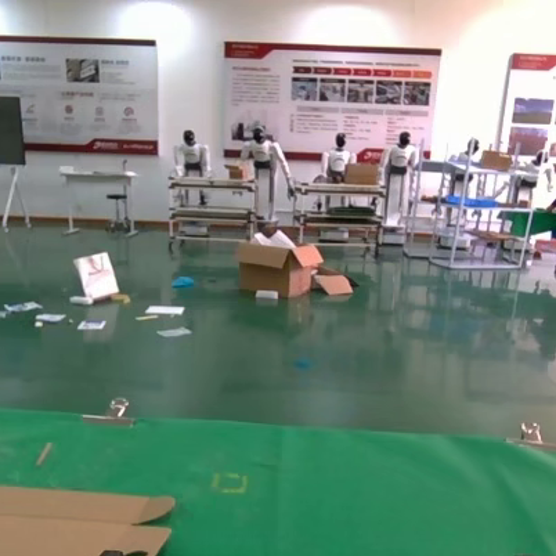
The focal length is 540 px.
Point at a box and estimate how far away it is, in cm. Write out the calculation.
Location: (269, 269)
Edges: (240, 268), (312, 271)
Size in the image = √((312 - 240)² + (271 - 268)²) = 72 px
True size ≈ 58.5 cm
Distance = focal length · true size / size in the image = 540 · 58.5 / 72 = 438.8 cm
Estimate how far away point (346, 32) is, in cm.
636.3
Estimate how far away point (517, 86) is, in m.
6.241
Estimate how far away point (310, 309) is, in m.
4.412
